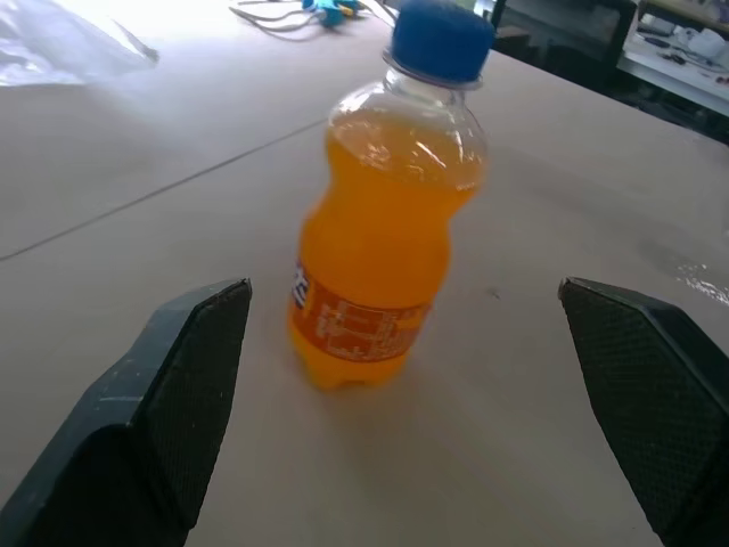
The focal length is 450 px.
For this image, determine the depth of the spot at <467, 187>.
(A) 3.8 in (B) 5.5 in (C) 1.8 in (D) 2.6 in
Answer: (B)
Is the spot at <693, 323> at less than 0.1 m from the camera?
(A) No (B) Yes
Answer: (B)
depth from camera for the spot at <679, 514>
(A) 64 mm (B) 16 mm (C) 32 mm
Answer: (A)
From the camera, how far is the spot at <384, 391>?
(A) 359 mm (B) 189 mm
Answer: (B)
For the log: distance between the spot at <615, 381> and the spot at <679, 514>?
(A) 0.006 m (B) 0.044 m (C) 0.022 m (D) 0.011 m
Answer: (C)
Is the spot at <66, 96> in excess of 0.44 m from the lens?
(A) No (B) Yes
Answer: (A)
